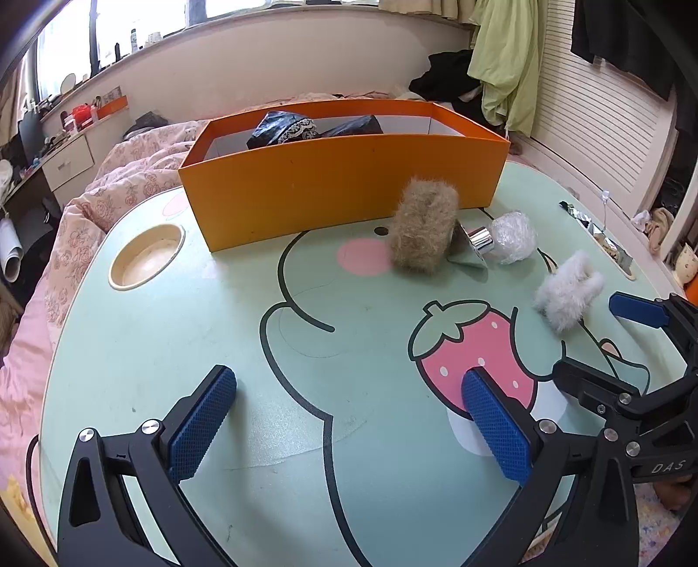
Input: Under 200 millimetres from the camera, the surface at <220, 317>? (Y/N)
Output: Y.
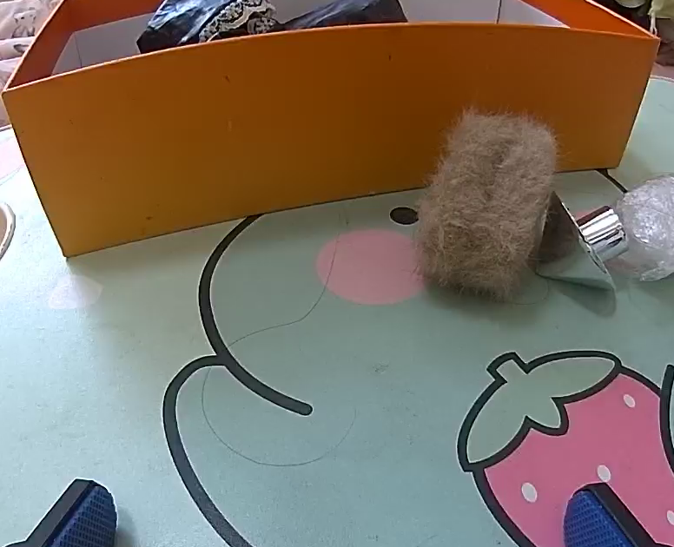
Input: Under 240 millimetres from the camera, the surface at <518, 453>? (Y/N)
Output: Y.
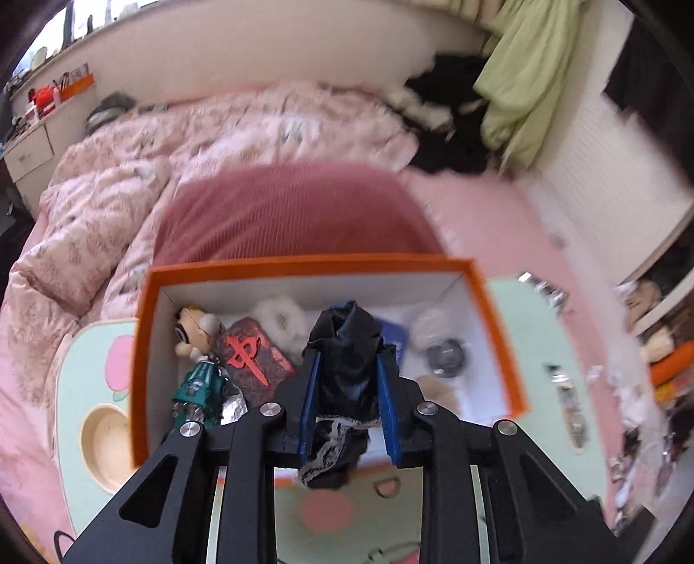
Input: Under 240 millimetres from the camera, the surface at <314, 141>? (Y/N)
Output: N.
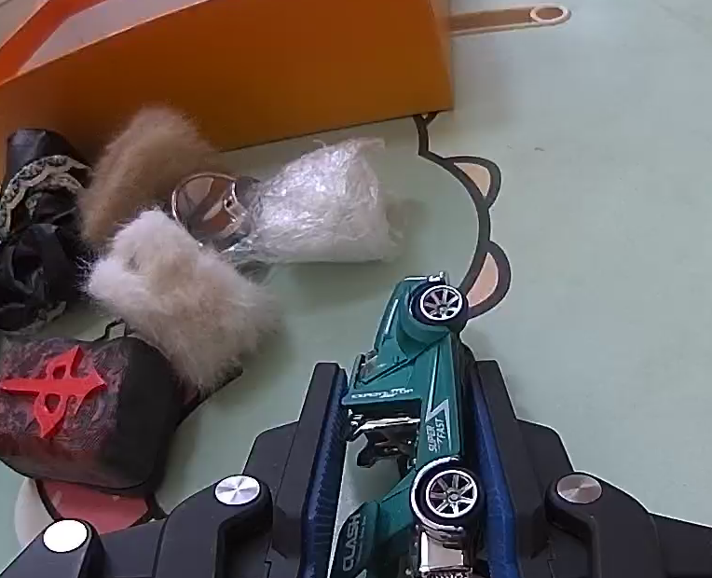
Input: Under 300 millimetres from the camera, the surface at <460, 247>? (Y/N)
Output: Y.
